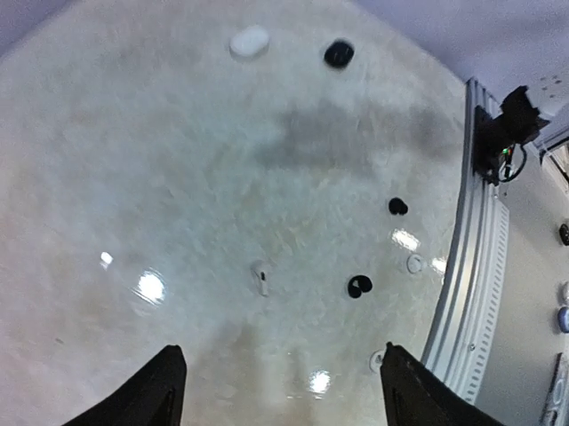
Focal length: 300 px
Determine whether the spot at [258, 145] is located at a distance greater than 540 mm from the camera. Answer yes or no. no
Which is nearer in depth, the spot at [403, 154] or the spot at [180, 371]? the spot at [180, 371]
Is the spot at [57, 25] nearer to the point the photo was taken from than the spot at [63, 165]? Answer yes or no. no
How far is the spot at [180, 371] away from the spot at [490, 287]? 467 mm
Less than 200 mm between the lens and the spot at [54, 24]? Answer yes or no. no
